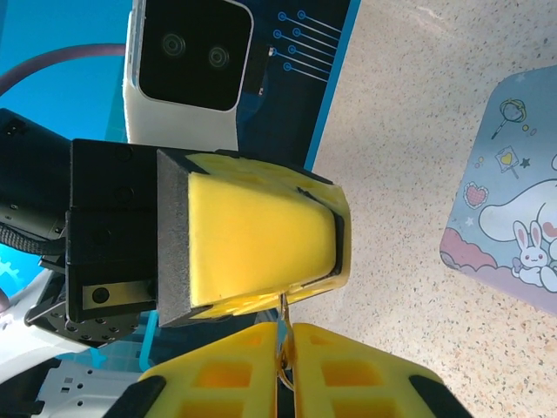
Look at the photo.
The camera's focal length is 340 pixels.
Which is the far one, the surface at (303, 262) or the surface at (345, 299)?
Answer:
surface at (345, 299)
How far does the surface at (328, 143) lie from the point of view of this shot, in centimeters? Number only.
Answer:
65
Need depth of the surface at (178, 340) from the camera. In centimeters, please. Number only.
Answer:
77
Along the viewing direction, how far away is the surface at (520, 117), in centimeters? Number only.
Answer:
20
Work out how far the surface at (506, 91) is from the camera's viewpoint. In centimeters, please. Number only.
Answer:
21
Looking at this photo, what's the depth of the surface at (324, 117), in centimeters? Number only.
Answer:
73
Not the pixel distance, the real one: how far is the surface at (324, 117) from the surface at (520, 117), in centimeters? Number only.
Answer:
56
how far apart the surface at (345, 299) and the surface at (178, 340)
In centimeters, please. Number only.
Answer:
47
